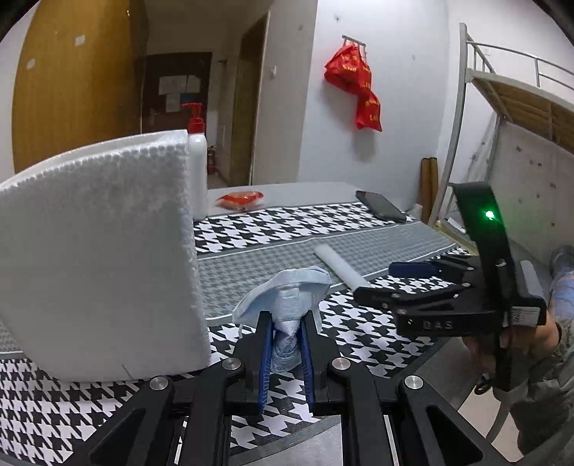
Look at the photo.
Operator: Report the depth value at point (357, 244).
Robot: 0.37 m
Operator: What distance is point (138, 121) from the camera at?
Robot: 2.71 m
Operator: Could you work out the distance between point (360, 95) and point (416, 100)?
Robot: 0.75 m
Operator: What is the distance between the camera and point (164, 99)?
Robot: 2.86 m
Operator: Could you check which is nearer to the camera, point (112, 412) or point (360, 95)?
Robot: Point (112, 412)
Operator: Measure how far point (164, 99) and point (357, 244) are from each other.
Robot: 3.79 m
